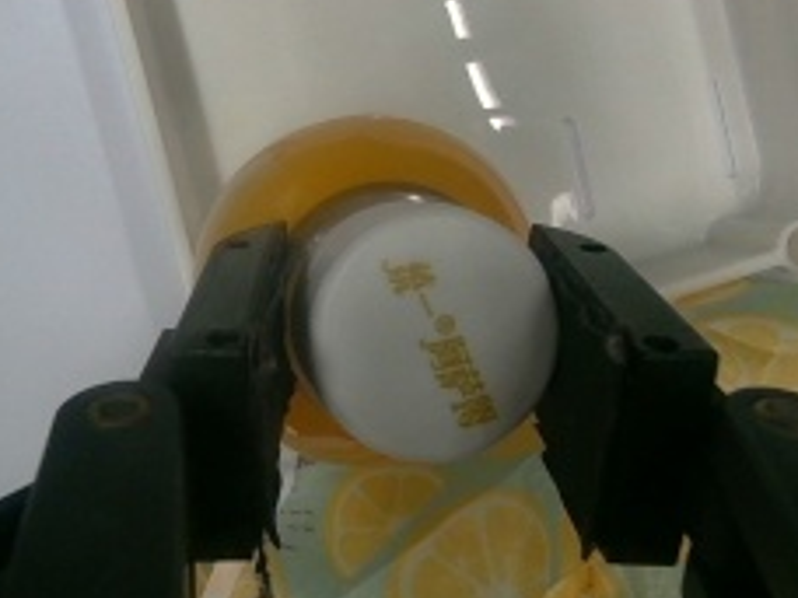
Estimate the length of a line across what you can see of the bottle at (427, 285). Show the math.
True size: about 3.1 cm
Opposite edges: (290, 349), (521, 242)
Size in the image = sqrt((521 - 290)^2 + (349 - 242)^2) = 255 px
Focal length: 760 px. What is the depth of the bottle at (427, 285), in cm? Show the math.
Depth = focal length * true size / size in the image = 760 * 3.1 / 255 = 9.2 cm
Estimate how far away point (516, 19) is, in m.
0.25
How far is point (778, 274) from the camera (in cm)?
24.5
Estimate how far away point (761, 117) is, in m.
0.26
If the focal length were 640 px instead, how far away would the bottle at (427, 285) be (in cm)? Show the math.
Depth = focal length * true size / size in the image = 640 * 3.1 / 255 = 7.8 cm
